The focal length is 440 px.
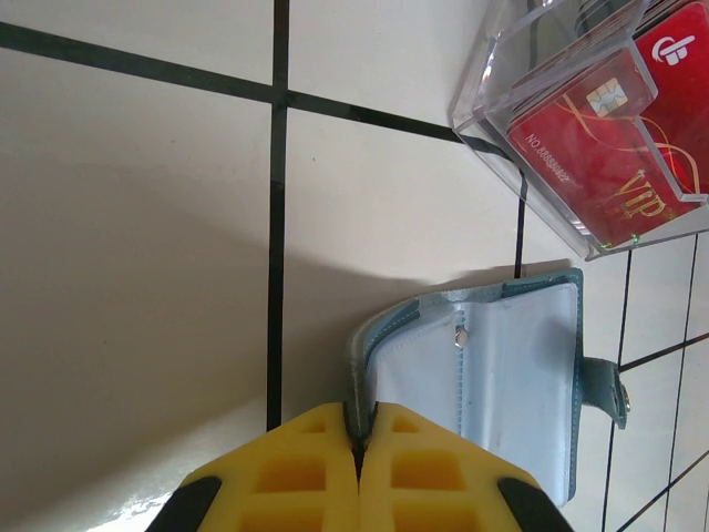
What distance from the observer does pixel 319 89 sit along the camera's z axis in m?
0.11

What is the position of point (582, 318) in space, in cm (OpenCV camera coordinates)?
(9.8, 2.1, 18.6)

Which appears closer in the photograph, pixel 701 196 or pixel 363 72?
pixel 363 72

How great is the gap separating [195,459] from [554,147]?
0.466ft

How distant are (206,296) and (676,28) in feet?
0.44

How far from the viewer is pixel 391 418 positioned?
0.08m

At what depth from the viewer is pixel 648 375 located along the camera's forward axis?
0.841ft

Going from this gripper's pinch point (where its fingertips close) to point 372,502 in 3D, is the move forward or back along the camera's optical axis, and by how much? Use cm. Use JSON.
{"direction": "back", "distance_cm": 3.5}

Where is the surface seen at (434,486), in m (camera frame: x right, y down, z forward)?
(0.014, 0.036, 0.073)

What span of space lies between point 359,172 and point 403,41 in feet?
0.13

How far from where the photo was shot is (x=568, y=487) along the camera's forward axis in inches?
7.47

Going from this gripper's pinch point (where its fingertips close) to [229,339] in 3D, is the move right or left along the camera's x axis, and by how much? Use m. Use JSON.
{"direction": "left", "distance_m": 0.029}

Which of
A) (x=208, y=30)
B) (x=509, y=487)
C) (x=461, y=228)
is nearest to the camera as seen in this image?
(x=509, y=487)

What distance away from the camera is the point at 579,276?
0.613ft

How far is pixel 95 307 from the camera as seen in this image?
0.272ft

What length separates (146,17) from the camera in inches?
3.27

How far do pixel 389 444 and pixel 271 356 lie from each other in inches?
1.69

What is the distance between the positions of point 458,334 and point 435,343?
1.2cm

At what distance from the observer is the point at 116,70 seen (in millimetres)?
81

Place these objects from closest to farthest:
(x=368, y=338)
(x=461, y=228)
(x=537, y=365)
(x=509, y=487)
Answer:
(x=509, y=487) → (x=368, y=338) → (x=461, y=228) → (x=537, y=365)

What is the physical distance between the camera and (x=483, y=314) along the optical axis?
0.14m

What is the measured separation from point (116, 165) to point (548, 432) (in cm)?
17.5

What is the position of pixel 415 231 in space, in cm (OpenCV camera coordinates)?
(1.9, -1.1, 13.1)

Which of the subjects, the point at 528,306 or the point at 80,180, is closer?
the point at 80,180

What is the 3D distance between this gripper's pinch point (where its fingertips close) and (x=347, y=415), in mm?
11

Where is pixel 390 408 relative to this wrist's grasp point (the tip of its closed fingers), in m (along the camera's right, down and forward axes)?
(0.006, -0.006, -0.006)

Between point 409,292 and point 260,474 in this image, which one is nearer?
point 260,474
